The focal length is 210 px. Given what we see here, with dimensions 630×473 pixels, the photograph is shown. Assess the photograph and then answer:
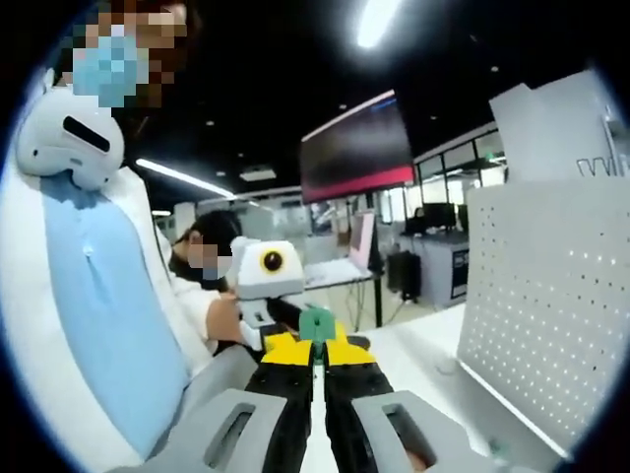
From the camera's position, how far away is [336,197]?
33.63 inches

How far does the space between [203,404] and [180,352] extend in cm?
7.5

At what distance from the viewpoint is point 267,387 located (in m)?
0.060

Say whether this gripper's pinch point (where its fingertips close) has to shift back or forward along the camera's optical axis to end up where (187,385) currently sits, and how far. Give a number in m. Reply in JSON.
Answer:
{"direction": "forward", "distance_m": 0.054}

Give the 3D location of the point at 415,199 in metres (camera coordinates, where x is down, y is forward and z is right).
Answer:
(-1.102, 4.694, 2.402)

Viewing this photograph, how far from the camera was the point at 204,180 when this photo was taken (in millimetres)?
4235

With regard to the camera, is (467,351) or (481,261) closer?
(481,261)

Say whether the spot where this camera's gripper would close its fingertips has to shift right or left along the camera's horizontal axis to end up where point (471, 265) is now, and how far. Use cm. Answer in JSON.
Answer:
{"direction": "right", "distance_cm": 28.1}

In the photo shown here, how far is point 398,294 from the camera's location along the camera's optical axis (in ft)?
8.403

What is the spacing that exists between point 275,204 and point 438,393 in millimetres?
4812

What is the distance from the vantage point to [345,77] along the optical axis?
5.729ft

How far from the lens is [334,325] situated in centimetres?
12.5

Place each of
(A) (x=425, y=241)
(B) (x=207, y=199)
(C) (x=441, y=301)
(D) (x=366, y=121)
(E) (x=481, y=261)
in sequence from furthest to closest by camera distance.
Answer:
(B) (x=207, y=199), (A) (x=425, y=241), (C) (x=441, y=301), (D) (x=366, y=121), (E) (x=481, y=261)

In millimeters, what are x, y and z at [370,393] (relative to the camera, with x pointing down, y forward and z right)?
(52, 58, 18)

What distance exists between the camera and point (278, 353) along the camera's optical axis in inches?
3.47

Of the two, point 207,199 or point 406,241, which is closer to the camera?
point 406,241

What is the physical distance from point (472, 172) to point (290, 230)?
4.063 meters

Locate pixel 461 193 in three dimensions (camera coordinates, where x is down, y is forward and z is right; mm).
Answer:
(-1007, 3377, 2840)

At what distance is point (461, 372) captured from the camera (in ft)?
0.997

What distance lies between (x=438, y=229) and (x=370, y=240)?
2351 mm

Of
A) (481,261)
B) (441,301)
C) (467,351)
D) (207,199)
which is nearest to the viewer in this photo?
(481,261)

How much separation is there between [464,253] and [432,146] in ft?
9.894

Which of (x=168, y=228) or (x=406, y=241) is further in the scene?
(x=168, y=228)

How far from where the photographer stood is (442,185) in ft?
12.699

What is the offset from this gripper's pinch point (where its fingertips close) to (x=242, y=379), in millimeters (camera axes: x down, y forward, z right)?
(157, 134, -130)

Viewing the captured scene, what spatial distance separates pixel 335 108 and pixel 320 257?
3.004 metres

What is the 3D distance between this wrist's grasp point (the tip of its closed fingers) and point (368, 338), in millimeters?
475
